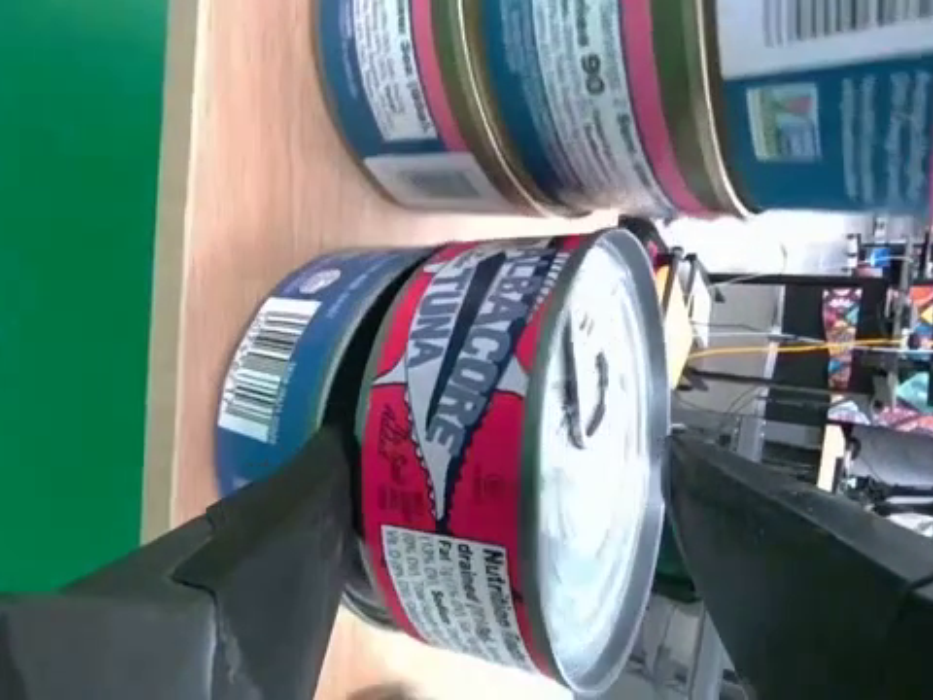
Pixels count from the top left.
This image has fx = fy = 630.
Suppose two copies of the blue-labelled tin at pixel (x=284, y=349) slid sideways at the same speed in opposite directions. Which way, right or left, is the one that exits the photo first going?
left
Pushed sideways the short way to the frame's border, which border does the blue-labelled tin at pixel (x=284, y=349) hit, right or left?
left
